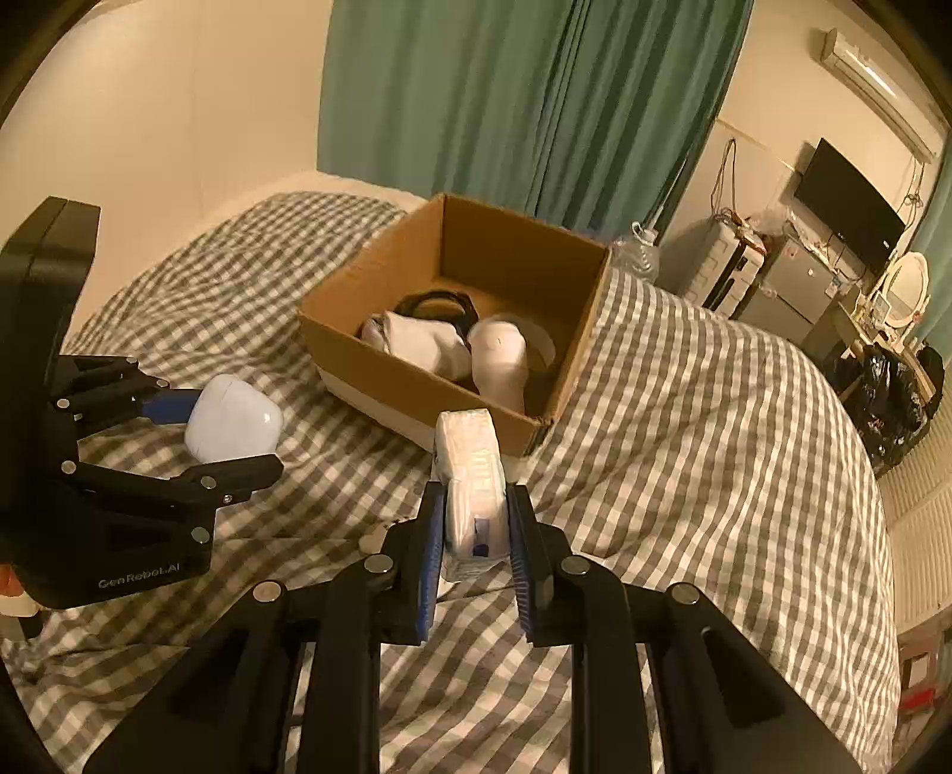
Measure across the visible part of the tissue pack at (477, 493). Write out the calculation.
Physical size ≈ 1.8 cm
Edges: (446, 497), (505, 490)
Apparent size = √((505 - 446)² + (497 - 490)²) = 59 px
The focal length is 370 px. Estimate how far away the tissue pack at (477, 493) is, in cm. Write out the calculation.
Distance from the camera = focal length · physical size / apparent size = 370 · 1.8 / 59 = 11.3 cm
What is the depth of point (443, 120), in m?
1.07
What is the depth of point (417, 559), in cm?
7.7
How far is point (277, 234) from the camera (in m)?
0.41
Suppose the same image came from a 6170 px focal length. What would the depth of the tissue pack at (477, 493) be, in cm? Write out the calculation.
Distance from the camera = focal length · physical size / apparent size = 6170 · 1.8 / 59 = 188.2 cm
